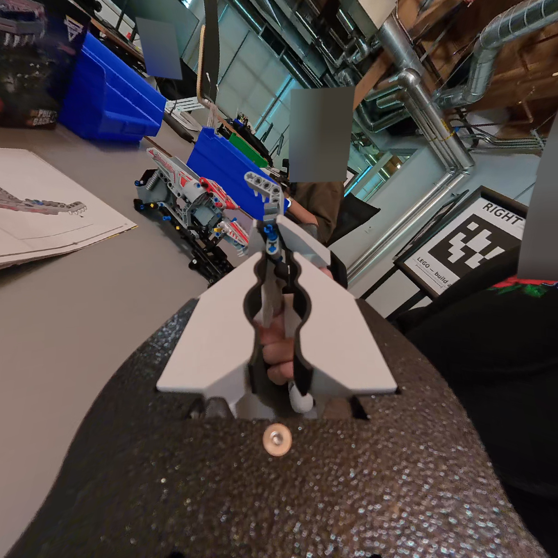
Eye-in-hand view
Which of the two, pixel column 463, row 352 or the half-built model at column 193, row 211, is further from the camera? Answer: the half-built model at column 193, row 211
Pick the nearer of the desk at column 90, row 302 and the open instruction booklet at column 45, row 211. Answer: the desk
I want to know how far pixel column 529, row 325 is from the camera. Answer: about 22.6 cm
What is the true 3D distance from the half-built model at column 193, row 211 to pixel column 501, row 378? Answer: about 38.6 cm
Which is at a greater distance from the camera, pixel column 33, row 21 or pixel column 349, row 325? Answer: pixel column 33, row 21
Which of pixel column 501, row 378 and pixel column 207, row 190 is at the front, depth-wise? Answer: pixel column 501, row 378
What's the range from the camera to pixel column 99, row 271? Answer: about 20.3 cm
